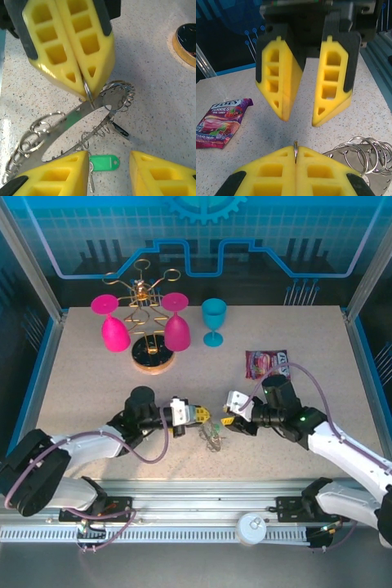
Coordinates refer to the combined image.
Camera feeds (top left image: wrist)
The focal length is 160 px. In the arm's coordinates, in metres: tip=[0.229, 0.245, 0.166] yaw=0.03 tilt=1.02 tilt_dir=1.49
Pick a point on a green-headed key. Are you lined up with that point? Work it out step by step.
Green-headed key: at (105, 162)
Where the gripper would land if it went straight down: (90, 181)
Error right in the picture ≈ 0.021 m
Error up in the picture ≈ 0.025 m
Picture right, in the arm's axes = (cos(yaw), sin(yaw)) = (cos(0.03), sin(0.03)) = (1.000, 0.030)
Picture up, in the arm's axes = (-sin(yaw), cos(yaw)) = (-0.030, 1.000)
Move = error right × picture right + error up × picture up = 0.021 × (1.000, 0.030) + 0.025 × (-0.030, 1.000) = (0.020, 0.026) m
New position = tip + move = (0.229, 0.245) + (0.020, 0.026) = (0.249, 0.271) m
Distance to move = √(0.020² + 0.026²) = 0.033 m
Lined up (within 0.02 m)? 0.033 ≥ 0.02, so no
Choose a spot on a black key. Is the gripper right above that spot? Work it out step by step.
Black key: at (121, 129)
Where the gripper would land if it went straight down: (90, 181)
Error right in the picture ≈ 0.047 m
Error up in the picture ≈ 0.079 m
Picture right, in the arm's axes = (cos(yaw), sin(yaw)) = (cos(0.03), sin(0.03)) = (1.000, 0.030)
Picture up, in the arm's axes = (-sin(yaw), cos(yaw)) = (-0.030, 1.000)
Move = error right × picture right + error up × picture up = 0.047 × (1.000, 0.030) + 0.079 × (-0.030, 1.000) = (0.045, 0.080) m
New position = tip + move = (0.229, 0.245) + (0.045, 0.080) = (0.274, 0.325) m
Distance to move = √(0.045² + 0.080²) = 0.092 m
Lined up (within 0.02 m)? 0.092 ≥ 0.02, so no
